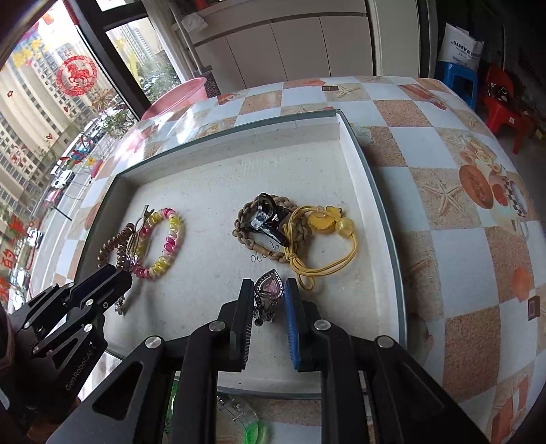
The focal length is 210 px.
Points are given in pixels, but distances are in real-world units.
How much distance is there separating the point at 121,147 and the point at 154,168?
0.244m

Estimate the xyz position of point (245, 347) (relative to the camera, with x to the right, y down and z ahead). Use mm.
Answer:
(-8, 42, 69)

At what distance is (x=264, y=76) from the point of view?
3.632 ft

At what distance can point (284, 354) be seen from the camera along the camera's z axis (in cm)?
11.2

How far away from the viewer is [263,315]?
0.123 m

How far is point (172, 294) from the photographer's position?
15.1 cm

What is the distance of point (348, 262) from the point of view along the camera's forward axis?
0.386 feet

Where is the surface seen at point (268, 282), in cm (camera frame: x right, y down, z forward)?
(0.0, 3.1, 13.0)

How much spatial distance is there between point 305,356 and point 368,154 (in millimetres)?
178

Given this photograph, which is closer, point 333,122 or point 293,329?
point 293,329

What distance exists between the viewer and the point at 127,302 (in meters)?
0.160

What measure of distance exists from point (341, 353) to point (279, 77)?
149.0 cm

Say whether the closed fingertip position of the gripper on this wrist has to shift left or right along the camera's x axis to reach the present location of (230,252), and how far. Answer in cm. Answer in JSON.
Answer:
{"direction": "left", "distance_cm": 2.8}

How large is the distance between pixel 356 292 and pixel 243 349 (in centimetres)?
8.2

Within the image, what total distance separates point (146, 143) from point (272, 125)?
272mm

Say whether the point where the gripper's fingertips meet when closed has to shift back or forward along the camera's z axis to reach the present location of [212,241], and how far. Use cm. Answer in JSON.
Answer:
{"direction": "forward", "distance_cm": 3.5}

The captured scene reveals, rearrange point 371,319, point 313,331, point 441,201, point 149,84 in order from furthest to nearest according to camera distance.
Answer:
point 149,84 → point 441,201 → point 371,319 → point 313,331

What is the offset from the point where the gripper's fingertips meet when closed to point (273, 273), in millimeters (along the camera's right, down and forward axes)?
(2, -11, 3)

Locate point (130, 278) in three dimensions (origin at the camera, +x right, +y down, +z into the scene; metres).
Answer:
(-0.117, 0.039, 0.149)

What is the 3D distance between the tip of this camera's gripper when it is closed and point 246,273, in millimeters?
23

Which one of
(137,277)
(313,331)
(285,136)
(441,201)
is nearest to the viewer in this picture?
(313,331)

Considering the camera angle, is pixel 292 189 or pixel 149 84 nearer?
pixel 292 189

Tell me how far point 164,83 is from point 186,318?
5.001 feet

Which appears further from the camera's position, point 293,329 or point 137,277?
point 137,277

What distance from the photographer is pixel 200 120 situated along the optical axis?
0.977 feet

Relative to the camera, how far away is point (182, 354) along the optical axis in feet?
0.210

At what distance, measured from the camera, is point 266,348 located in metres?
0.116
